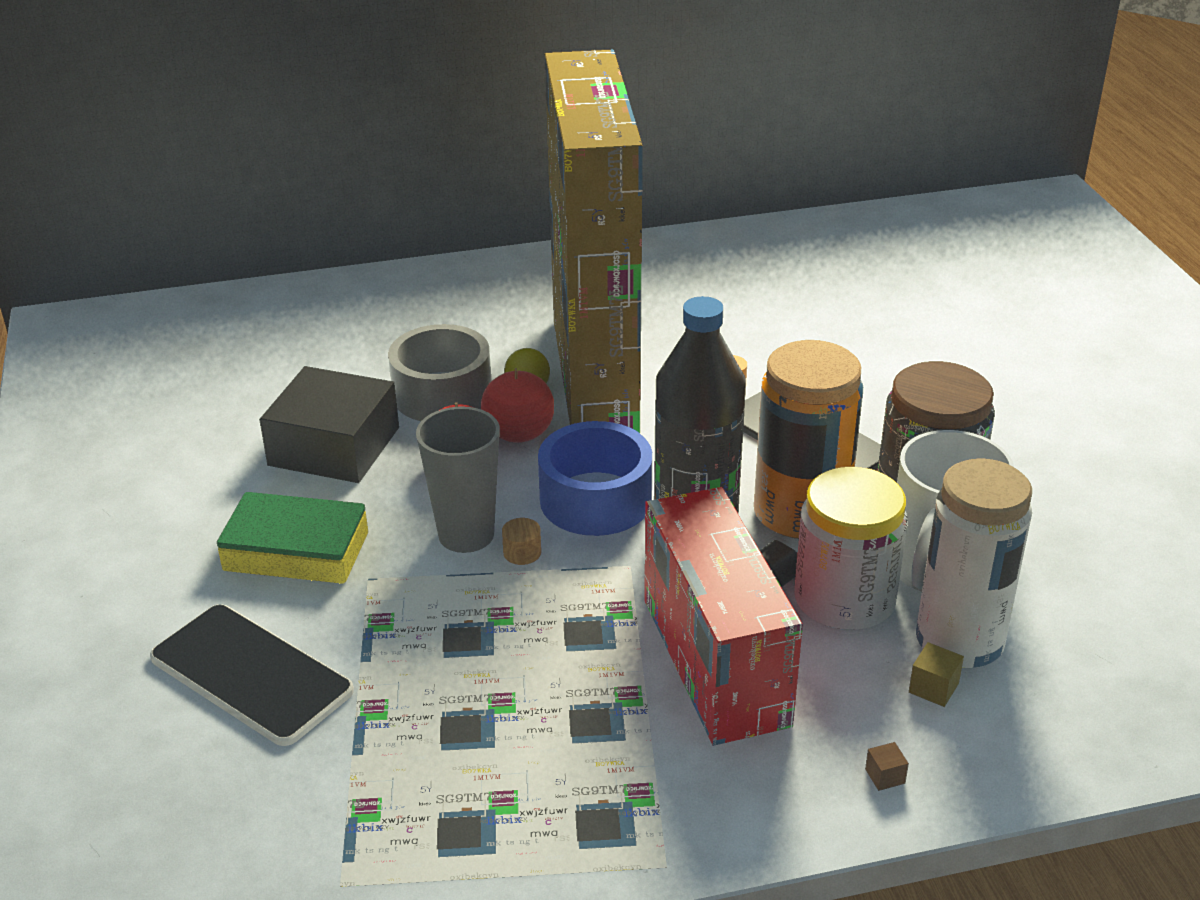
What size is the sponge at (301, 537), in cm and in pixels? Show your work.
Actual span ≈ 11.1 cm
Edge pixels: (223, 529), (362, 544)
Span in the image = √((362 − 223)² + (544 − 529)²) = 140 px
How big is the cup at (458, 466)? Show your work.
Actual span ≈ 11.7 cm
Edge pixels: (458, 407), (458, 551)
Span in the image = 551 − 407 = 144 px
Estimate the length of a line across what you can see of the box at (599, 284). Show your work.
Actual span ≈ 32.6 cm
Edge pixels: (592, 51), (604, 421)
Span in the image = √((604 − 592)² + (421 − 51)²) = 370 px
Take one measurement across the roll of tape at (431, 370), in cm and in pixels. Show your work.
Actual span ≈ 9.0 cm
Edge pixels: (391, 379), (489, 359)
Span in the image = √((489 − 391)² + (379 − 359)²) = 100 px
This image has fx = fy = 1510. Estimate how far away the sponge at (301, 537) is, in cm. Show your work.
Distance = focal length × actual span ÷ span in the image = 1510 × 11.1 ÷ 140 = 119.7 cm
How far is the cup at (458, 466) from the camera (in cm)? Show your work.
Distance = focal length × actual span ÷ span in the image = 1510 × 11.7 ÷ 144 = 122.7 cm
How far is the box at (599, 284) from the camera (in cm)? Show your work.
Distance = focal length × actual span ÷ span in the image = 1510 × 32.6 ÷ 370 = 133.0 cm
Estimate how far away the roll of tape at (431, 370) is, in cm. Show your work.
Distance = focal length × actual span ÷ span in the image = 1510 × 9.0 ÷ 100 = 135.9 cm
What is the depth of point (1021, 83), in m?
1.674
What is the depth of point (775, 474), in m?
1.205
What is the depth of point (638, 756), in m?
1.051
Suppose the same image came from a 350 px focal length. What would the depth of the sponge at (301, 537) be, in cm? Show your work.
Distance = focal length × actual span ÷ span in the image = 350 × 11.1 ÷ 140 = 27.8 cm
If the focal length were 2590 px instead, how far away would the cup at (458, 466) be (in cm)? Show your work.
Distance = focal length × actual span ÷ span in the image = 2590 × 11.7 ÷ 144 = 210.4 cm
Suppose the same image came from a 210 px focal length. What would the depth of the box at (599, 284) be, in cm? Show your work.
Distance = focal length × actual span ÷ span in the image = 210 × 32.6 ÷ 370 = 18.5 cm
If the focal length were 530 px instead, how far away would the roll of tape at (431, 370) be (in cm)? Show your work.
Distance = focal length × actual span ÷ span in the image = 530 × 9.0 ÷ 100 = 47.7 cm
